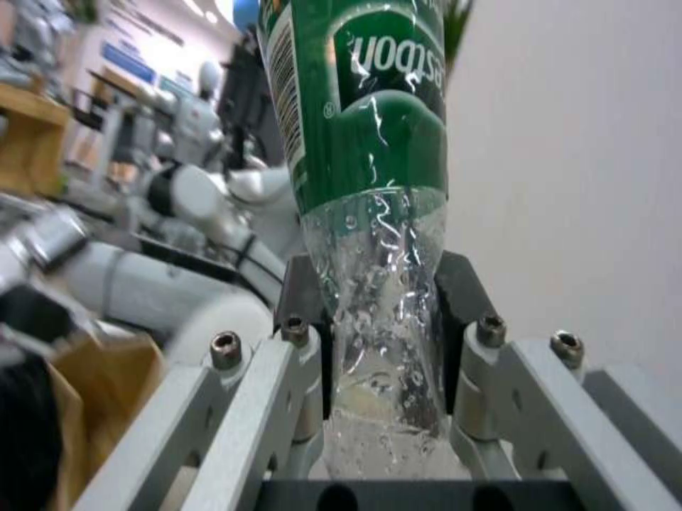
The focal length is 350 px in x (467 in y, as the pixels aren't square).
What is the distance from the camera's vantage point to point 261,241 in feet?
2.876

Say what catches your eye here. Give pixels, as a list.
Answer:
- bottle (370, 141)

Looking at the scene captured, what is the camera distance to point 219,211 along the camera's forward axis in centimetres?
75.6

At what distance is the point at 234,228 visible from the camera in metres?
0.780

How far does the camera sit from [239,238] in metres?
0.787

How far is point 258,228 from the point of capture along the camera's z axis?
2.840 ft
